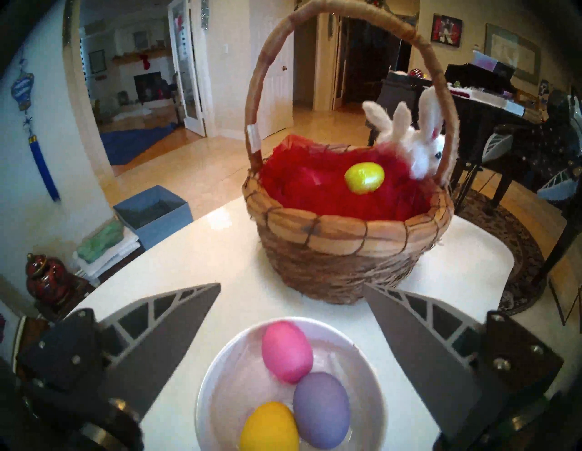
Query: Find the depth of the pink egg @ (286, 351). Use centimeters. Roughly is fine. Answer in a sentence.
Result: The camera is separated from the pink egg @ (286, 351) by 16 cm.
Query: Is the distance from the camera to the blue box @ (154, 211) greater than the distance to the shiny yellow egg @ (365, 178)? (Y/N)
Result: Y.
Query: In terms of distance to the camera, which is greater: the spot at (125, 243) or the purple egg @ (321, 409)? Answer in a sentence.
Result: Between the spot at (125, 243) and the purple egg @ (321, 409), the object deeper in the scene is the spot at (125, 243).
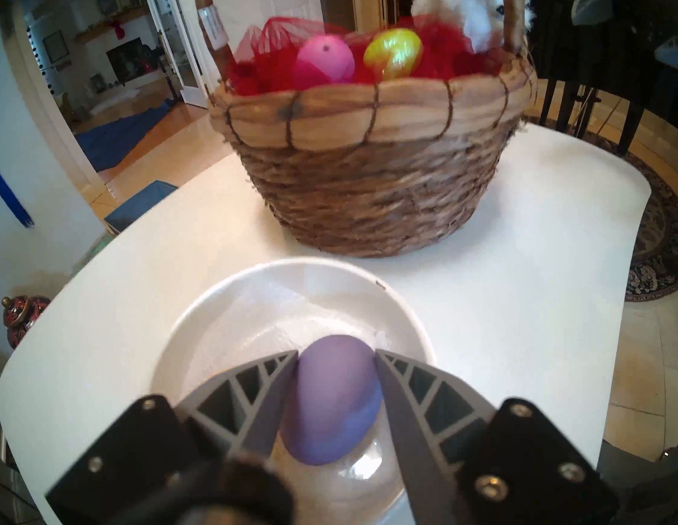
Query: Find the depth of the white tag @ (212, 27). Use centimeters. Roughly is fine. Answer in a sentence.
Result: The camera is separated from the white tag @ (212, 27) by 19 cm.
Query: Is the distance from the camera to the spot at (553, 127) greater than the distance to the white bowl @ (203, 330)? (Y/N)
Result: Y.
Query: In terms of distance to the camera, which is greater: the purple egg @ (332, 397) or the basket @ (373, 176)? Answer in a sentence.
Result: Between the purple egg @ (332, 397) and the basket @ (373, 176), the object deeper in the scene is the basket.
